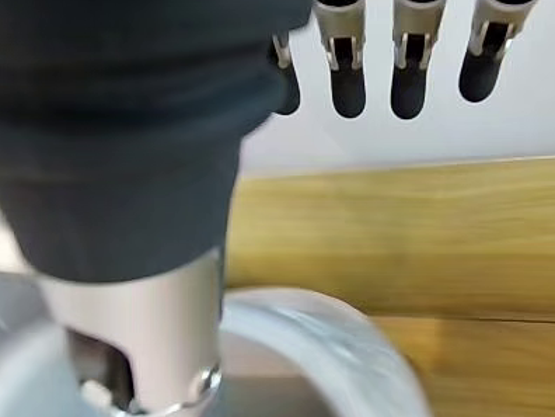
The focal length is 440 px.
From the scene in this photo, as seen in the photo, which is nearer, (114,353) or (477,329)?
(114,353)

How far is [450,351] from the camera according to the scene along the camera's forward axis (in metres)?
0.154

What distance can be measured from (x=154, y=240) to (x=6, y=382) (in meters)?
0.113

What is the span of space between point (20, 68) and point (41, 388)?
0.430ft

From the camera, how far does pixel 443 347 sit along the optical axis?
0.512ft

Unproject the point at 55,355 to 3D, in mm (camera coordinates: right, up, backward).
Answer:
(-69, -46, -149)

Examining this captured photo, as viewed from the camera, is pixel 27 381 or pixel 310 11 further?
pixel 27 381

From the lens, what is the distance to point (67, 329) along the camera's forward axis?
0.214 ft

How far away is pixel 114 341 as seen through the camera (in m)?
0.067

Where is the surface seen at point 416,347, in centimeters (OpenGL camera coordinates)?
(5.2, -5.2, -16.0)

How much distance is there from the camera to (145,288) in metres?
0.065

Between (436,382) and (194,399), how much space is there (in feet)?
0.321

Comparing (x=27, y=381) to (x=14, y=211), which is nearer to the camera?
(x=14, y=211)

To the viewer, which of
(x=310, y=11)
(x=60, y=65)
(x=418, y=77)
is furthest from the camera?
(x=418, y=77)

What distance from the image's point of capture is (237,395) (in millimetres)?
158

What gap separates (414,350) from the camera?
159mm

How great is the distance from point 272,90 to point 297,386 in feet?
0.412

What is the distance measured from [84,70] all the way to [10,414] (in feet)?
0.440

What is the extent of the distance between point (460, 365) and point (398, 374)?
0.079ft

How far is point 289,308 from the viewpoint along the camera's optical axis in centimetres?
17.1

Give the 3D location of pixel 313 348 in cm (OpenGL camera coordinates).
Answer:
(1.2, -4.6, -14.5)

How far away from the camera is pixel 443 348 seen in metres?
0.155

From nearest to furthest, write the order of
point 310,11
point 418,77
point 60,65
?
point 60,65, point 310,11, point 418,77
